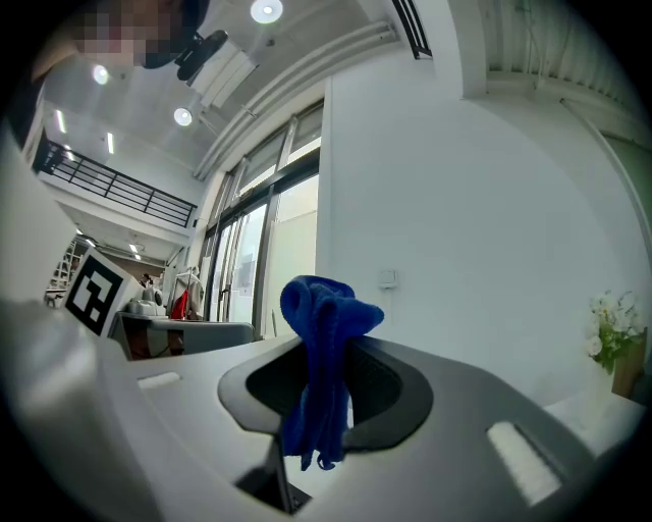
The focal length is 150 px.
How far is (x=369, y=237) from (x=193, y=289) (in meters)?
2.977

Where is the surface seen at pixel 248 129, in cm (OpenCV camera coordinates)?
(-181.0, -285.9, 263.3)

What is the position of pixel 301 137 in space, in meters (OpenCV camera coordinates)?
(-0.436, -1.899, 2.052)

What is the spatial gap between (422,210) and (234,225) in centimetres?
262.5

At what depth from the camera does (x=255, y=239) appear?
6.074ft

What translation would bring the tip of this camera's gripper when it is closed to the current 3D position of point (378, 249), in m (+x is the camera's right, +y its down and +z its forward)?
(0.233, -0.088, 0.569)

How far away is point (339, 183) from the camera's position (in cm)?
88.9

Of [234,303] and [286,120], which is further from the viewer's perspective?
[286,120]

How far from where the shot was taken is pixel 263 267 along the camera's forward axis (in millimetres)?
1575

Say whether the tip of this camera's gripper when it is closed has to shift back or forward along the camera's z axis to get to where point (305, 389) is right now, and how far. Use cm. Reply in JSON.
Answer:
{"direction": "back", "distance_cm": 2.0}

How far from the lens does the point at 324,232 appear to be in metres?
0.848

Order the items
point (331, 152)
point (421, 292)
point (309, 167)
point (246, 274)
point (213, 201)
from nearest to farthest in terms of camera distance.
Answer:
point (421, 292)
point (331, 152)
point (309, 167)
point (246, 274)
point (213, 201)

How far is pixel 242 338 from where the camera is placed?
0.129m

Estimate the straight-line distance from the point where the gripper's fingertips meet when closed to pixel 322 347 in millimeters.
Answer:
18

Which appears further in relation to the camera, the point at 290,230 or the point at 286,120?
the point at 286,120

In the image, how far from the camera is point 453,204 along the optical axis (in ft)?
1.756

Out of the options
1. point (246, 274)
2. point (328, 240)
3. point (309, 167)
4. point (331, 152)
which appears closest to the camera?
point (328, 240)

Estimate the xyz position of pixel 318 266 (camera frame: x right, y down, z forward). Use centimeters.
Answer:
(-5.4, 5.0, 80.8)

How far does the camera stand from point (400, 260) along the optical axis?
0.614 metres

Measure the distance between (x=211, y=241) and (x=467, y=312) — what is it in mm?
4046

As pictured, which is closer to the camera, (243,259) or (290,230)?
(290,230)

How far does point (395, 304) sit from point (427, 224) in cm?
36.2

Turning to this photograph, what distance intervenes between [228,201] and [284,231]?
2.251 meters

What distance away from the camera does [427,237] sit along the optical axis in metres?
0.575

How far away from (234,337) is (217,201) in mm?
4489

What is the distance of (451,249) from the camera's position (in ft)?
1.680

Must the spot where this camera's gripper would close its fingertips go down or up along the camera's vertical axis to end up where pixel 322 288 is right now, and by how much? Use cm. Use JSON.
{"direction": "up", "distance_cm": 3.2}
